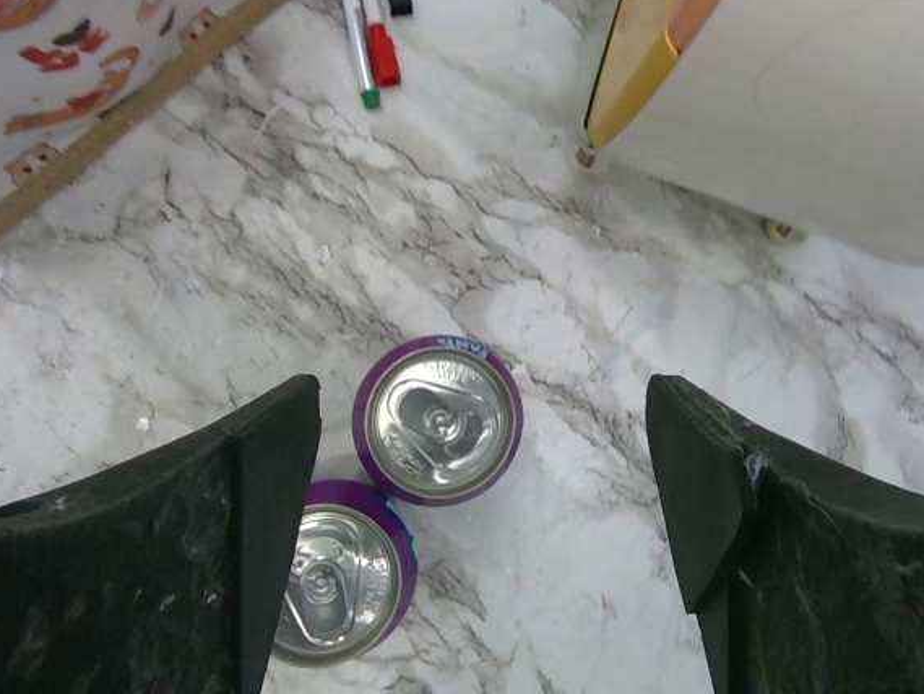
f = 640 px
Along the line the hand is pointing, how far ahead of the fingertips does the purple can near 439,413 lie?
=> Close to 0.037 metres.
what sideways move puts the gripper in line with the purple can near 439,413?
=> 0.019 metres left or so.
